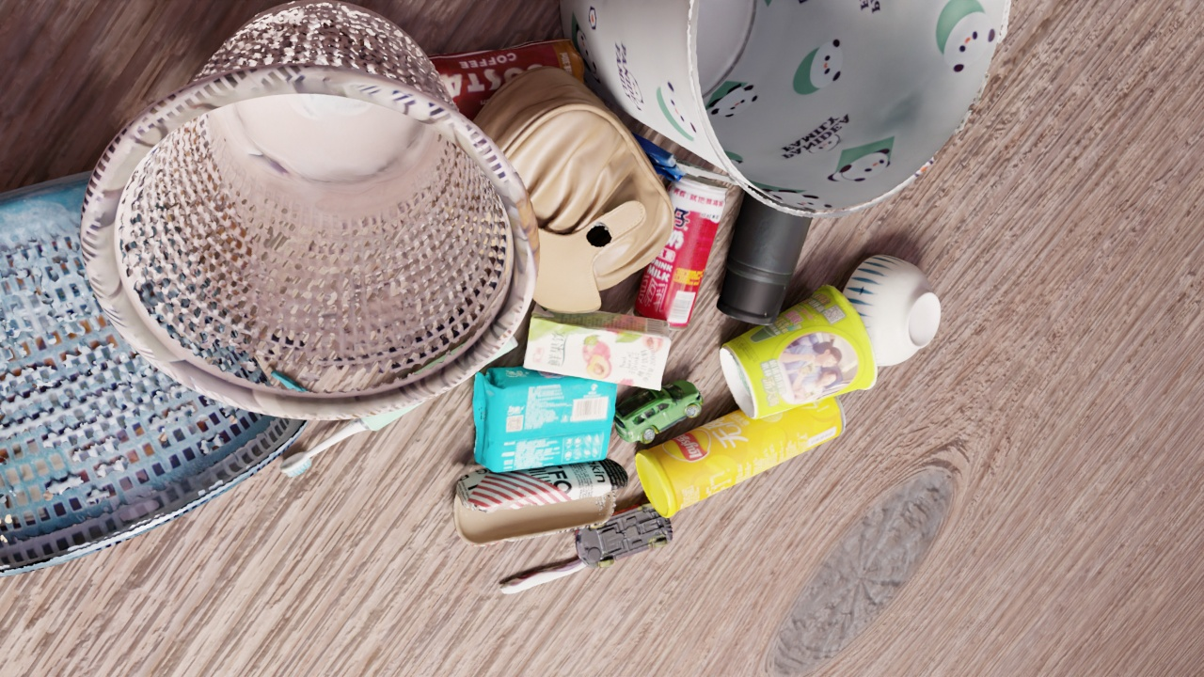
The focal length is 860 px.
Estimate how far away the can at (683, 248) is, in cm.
77.4
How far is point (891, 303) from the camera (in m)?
0.855
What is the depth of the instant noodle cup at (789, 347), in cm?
85.0
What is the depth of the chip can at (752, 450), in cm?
88.4
